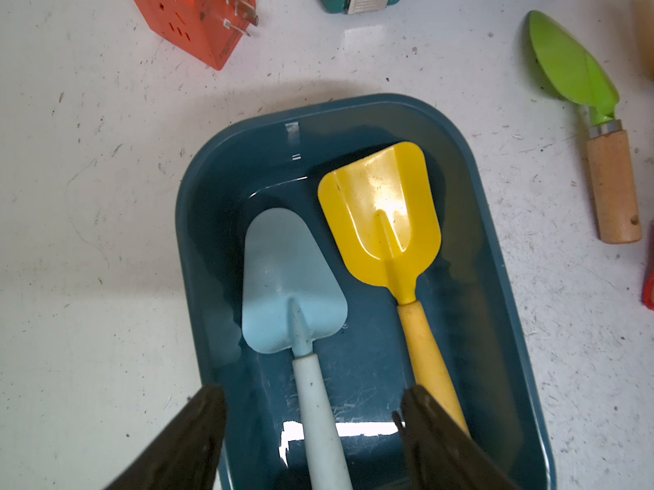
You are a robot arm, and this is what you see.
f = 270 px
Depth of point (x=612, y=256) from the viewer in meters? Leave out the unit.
0.239
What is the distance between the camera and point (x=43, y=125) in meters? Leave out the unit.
0.189
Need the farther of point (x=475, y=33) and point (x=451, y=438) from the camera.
point (x=475, y=33)
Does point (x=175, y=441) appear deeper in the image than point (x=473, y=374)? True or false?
false
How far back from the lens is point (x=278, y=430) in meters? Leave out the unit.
0.191
